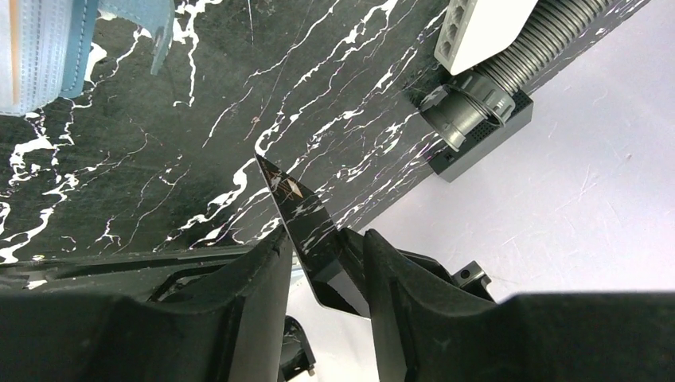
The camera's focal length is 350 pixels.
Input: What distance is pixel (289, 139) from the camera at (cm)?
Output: The camera is separated from pixel (289, 139) by 27.3 cm.
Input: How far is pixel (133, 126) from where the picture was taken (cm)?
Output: Pixel (133, 126) is at a depth of 18.2 cm.
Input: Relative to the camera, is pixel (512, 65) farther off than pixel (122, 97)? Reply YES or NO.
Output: YES.
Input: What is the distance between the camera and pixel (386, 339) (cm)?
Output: The depth of pixel (386, 339) is 8.5 cm.
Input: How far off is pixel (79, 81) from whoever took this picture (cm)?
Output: The distance from the camera to pixel (79, 81) is 14.4 cm.
